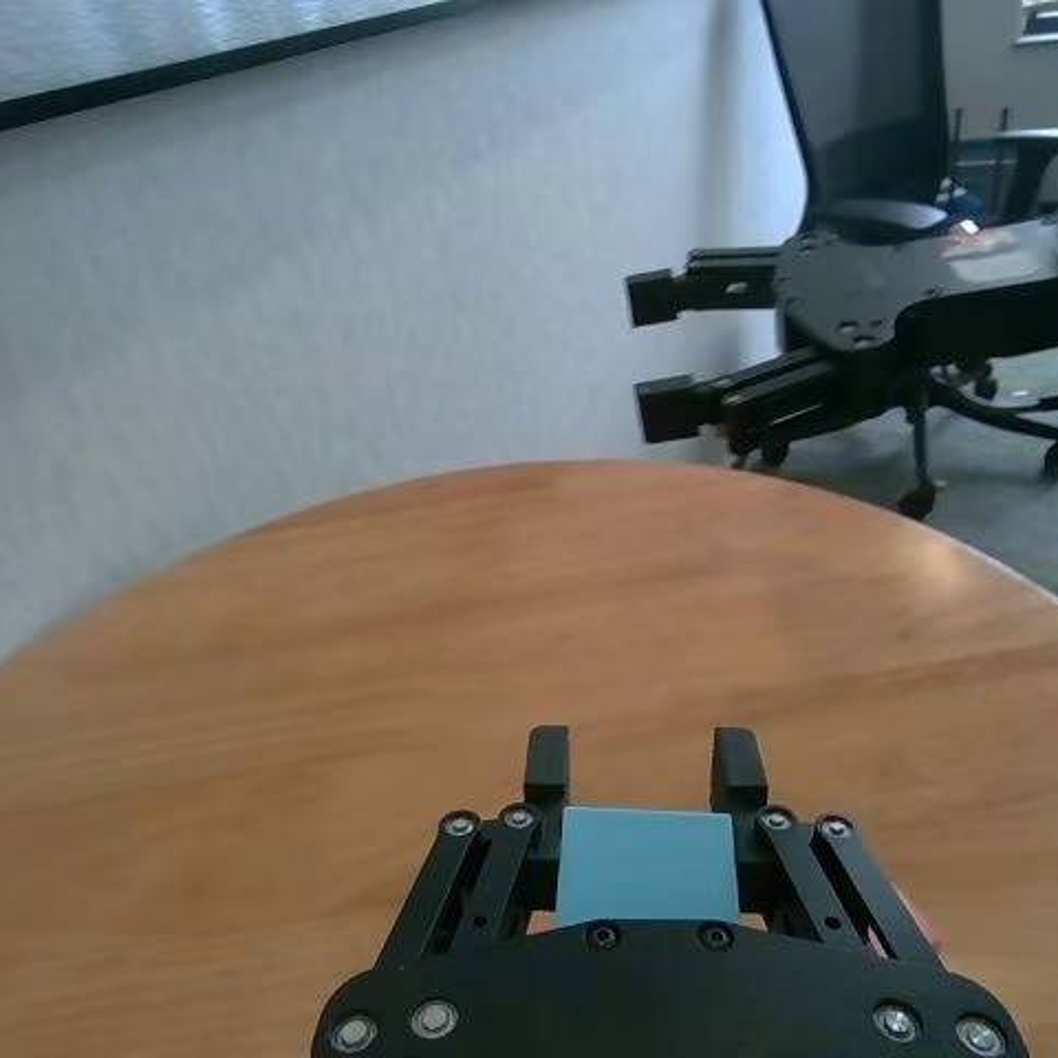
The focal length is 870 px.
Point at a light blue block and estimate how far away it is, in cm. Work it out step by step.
Location: (633, 865)
Opposite edges: (560, 866), (735, 866)
Size in pixels = 735 - 560 = 175 px
Actual size: about 2.6 cm
Distance from the camera = focal length * actual size / size in pixels = 870 * 2.6 / 175 = 12.9 cm
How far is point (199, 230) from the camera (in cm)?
54.0
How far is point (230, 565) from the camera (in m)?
0.509
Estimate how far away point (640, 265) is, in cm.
125.6
